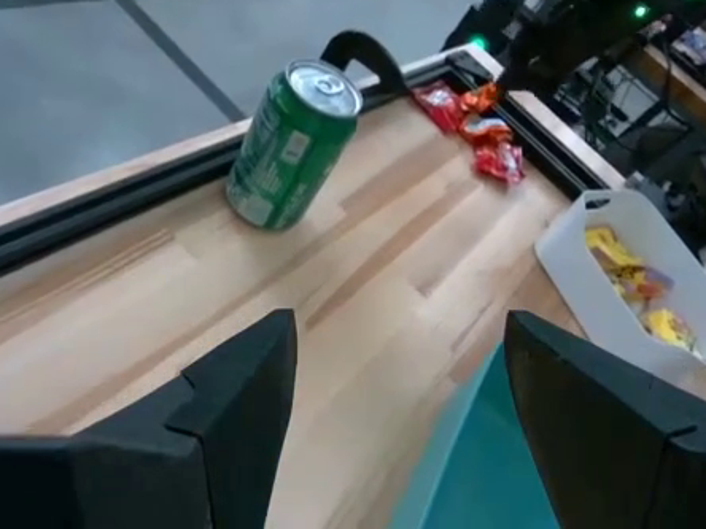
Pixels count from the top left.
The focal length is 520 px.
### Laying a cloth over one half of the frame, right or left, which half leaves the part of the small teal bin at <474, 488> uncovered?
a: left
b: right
a

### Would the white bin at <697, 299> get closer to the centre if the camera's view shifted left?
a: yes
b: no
b

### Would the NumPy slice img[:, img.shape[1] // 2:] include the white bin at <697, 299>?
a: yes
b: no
a

